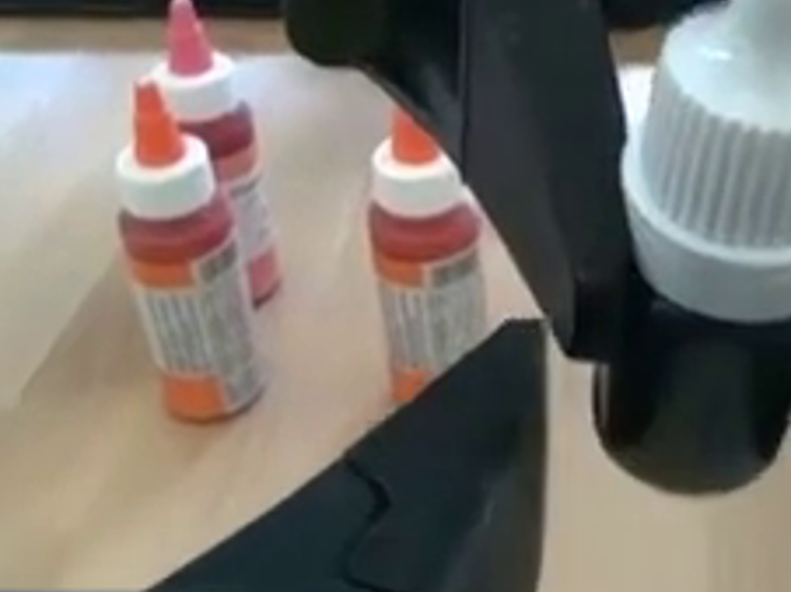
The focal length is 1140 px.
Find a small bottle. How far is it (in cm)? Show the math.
Location: (180, 229)
Edges: (129, 262), (235, 237)
Size in pixels = sqrt((235 - 129)^2 + (262 - 237)^2) = 109 px
Physical size ≈ 3.2 cm
Depth = focal length * physical size / size in pixels = 1140 * 3.2 / 109 = 33.5 cm
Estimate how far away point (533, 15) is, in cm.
10.0
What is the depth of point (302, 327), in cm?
42.3
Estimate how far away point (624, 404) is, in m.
0.093
